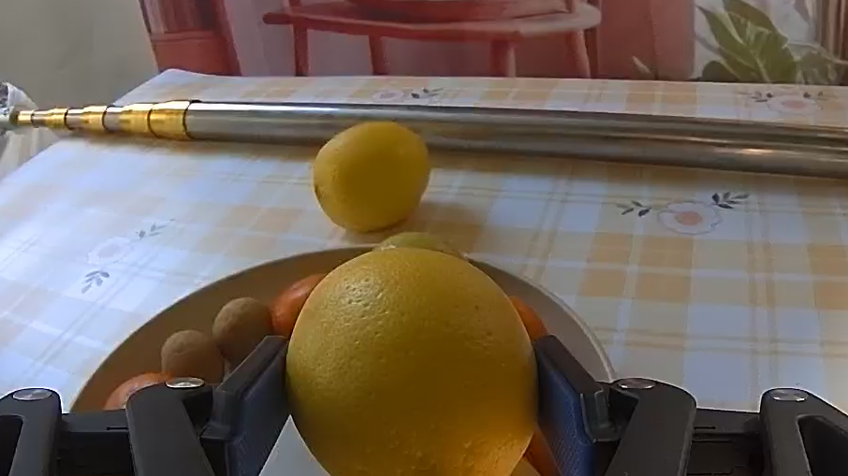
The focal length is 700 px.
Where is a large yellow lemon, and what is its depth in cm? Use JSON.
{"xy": [414, 381], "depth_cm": 11.1}
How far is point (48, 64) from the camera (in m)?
1.232
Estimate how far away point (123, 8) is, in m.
1.246
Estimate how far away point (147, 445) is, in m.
0.077
